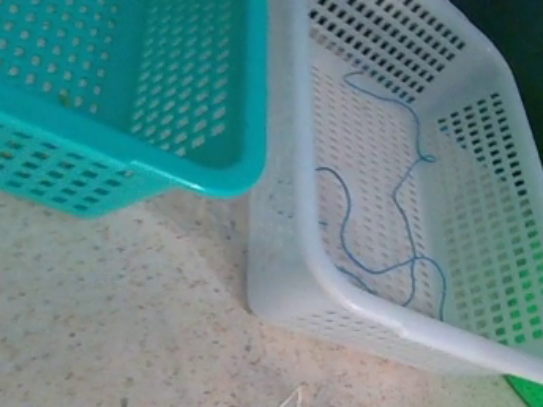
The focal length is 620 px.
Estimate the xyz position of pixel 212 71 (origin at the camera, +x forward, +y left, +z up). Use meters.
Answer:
(0.340, 0.030, 0.069)

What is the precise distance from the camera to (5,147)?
10.57 inches

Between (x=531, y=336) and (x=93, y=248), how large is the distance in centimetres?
30.8

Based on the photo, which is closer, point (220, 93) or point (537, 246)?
point (220, 93)

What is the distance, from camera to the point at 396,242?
49.7 centimetres

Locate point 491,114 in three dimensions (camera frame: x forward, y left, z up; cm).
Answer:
(55.4, -20.3, 8.2)

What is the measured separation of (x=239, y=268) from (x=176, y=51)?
0.135m

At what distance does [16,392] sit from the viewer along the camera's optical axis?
0.277 m

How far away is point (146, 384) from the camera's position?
0.314 m

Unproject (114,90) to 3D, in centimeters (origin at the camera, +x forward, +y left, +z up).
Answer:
(38.7, 9.2, 6.6)

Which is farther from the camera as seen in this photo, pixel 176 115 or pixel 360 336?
pixel 360 336

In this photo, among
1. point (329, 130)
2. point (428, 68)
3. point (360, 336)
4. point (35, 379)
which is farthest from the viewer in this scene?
point (428, 68)

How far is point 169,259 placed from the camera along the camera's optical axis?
0.362 m

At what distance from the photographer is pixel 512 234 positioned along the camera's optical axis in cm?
48.2

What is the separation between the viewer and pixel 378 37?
0.560 metres

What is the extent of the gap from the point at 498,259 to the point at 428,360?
126 millimetres

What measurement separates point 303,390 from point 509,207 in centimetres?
24.6

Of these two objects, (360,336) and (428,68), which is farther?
(428,68)

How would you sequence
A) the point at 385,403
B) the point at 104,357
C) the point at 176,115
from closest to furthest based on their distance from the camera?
1. the point at 104,357
2. the point at 176,115
3. the point at 385,403

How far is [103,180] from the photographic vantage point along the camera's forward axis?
0.934 ft

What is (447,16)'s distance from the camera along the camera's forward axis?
55.1 cm

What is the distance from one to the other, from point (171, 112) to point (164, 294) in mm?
99

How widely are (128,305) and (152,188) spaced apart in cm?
8.1
